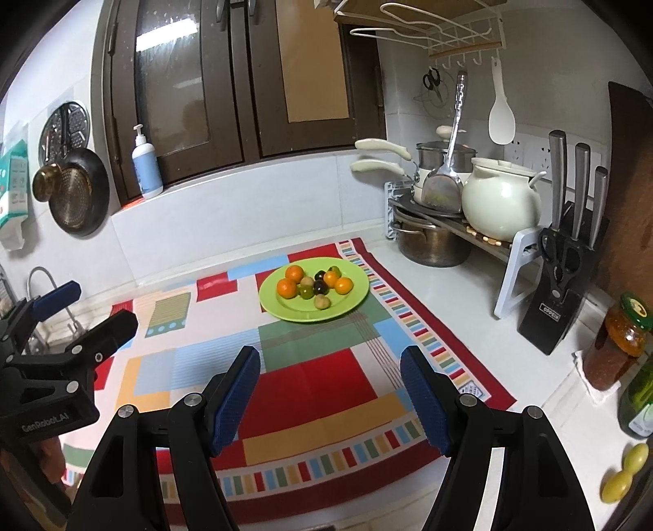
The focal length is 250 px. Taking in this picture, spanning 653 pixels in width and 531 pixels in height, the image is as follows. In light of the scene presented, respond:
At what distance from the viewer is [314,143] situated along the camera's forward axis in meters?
0.587

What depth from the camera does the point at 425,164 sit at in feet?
1.622

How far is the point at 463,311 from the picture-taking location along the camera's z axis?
417mm

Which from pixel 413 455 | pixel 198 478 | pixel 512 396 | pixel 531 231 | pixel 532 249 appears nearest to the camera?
pixel 198 478

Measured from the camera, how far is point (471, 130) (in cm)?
48.9

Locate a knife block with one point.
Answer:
(559, 297)

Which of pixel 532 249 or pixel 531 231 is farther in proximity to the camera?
pixel 532 249

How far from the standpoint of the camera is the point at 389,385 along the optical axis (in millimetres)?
313

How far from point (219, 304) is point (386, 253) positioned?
1.386 feet

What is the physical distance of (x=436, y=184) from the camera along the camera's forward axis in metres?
0.456

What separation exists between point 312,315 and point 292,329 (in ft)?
0.140

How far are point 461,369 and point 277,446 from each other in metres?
0.270

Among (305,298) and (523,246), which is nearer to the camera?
(523,246)

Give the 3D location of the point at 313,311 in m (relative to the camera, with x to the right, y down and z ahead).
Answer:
(-0.031, 0.054, 0.450)

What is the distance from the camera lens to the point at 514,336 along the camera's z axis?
34.2 centimetres

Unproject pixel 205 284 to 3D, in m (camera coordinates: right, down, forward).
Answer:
(-0.306, 0.009, 0.566)

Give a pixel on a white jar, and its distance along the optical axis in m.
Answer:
[502,204], 0.313 m

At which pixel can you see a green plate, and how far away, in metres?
(351,300), 0.454 metres

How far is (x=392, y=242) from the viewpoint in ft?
2.254

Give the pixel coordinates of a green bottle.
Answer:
(639, 404)

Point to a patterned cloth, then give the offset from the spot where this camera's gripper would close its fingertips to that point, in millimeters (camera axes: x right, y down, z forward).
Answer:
(310, 388), offset (-28, 110, 194)

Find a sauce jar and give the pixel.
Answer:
[620, 343]

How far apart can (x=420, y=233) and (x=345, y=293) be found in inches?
8.34
